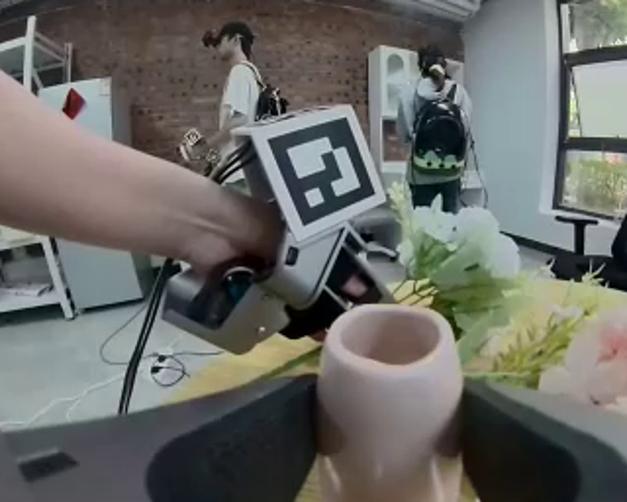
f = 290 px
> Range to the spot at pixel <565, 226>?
2006 millimetres
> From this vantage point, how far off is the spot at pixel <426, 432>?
77 millimetres
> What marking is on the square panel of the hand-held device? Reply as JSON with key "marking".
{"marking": "black and white blocky square code"}
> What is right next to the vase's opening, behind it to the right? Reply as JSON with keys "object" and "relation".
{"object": "white flowers", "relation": "next to the vase"}
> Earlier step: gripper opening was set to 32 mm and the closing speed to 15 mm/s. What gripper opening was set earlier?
32 mm
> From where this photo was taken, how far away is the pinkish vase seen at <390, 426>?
78 millimetres
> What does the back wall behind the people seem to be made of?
The back wall seems to be made of brick.
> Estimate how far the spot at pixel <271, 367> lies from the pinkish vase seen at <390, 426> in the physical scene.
218 millimetres
